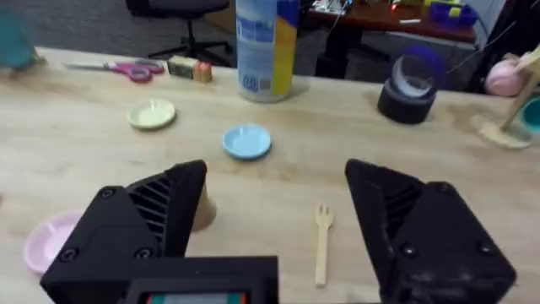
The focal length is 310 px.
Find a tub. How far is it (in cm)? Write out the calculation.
Pixel: (267, 46)
Edge pixels: (235, 51), (294, 51)
Span in pixels = 294 - 235 = 59 px
True span ≈ 10.5 cm
Depth = focal length · true span / span in pixels = 310 · 10.5 / 59 = 55.2 cm
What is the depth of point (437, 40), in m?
2.876
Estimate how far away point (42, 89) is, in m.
0.591
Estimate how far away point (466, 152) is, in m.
0.525
